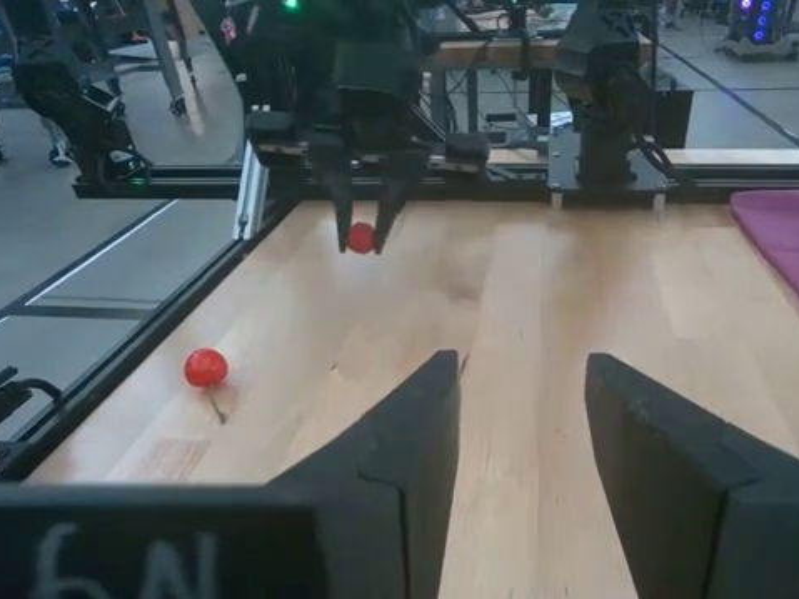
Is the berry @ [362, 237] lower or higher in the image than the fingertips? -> The berry @ [362, 237] is higher in the image.
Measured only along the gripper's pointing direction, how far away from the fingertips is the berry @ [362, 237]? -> That'd be 31.3 cm.
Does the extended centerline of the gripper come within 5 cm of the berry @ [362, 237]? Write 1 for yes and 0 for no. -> 0
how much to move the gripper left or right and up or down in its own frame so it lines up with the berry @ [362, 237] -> Go 9.4 cm to the left and 4.9 cm down.
